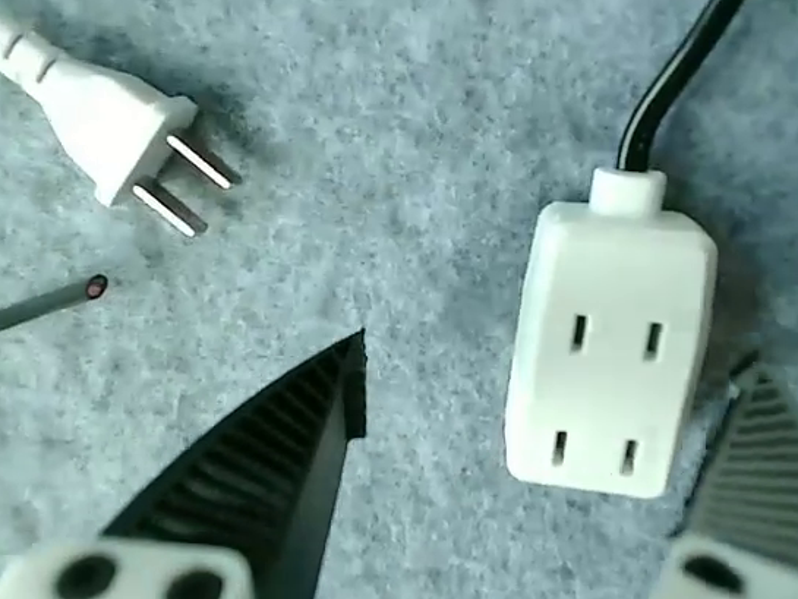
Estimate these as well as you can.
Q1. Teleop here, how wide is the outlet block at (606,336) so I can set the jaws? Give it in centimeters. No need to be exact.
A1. 3 cm

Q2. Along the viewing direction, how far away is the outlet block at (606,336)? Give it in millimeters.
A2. 107 mm

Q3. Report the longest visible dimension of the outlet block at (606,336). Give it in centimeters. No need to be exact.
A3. 6 cm

